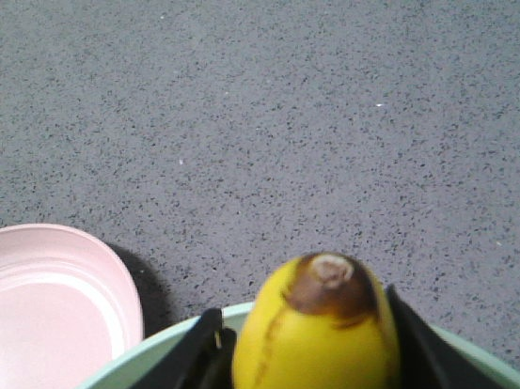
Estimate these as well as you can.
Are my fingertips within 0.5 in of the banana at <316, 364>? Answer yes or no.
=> no
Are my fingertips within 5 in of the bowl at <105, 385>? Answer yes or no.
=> yes
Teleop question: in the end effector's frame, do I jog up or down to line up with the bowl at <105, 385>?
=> down
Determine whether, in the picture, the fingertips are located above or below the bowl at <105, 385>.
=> above
